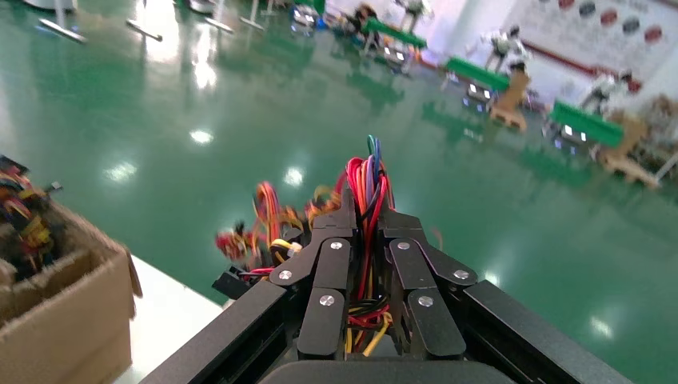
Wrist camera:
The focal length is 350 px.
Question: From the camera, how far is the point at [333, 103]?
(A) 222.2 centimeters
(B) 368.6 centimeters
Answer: B

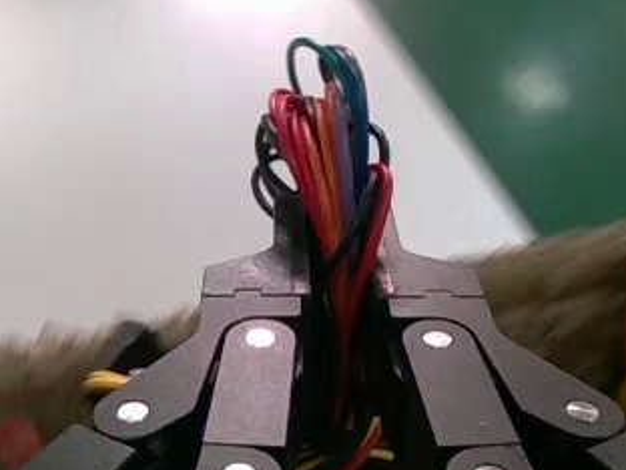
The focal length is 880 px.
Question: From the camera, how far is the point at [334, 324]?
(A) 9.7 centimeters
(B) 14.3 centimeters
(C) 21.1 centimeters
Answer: B

